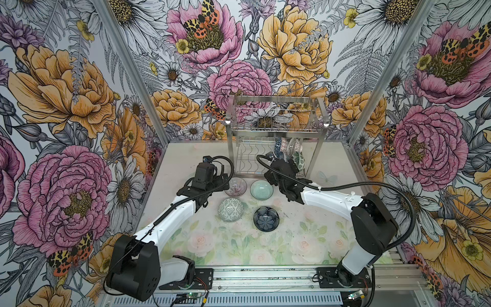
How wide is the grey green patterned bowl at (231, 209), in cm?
12.0
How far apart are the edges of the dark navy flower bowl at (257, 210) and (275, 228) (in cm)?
11.2
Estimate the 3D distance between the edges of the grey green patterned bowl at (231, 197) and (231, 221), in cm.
11.0
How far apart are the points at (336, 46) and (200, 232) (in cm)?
102.3
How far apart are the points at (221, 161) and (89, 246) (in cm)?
53.9
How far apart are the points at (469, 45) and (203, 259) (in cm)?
117.6
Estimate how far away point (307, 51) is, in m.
0.872
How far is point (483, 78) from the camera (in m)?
0.571
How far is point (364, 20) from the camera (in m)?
0.783
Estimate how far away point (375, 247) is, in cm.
46.9
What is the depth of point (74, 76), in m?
0.610
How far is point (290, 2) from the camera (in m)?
0.740
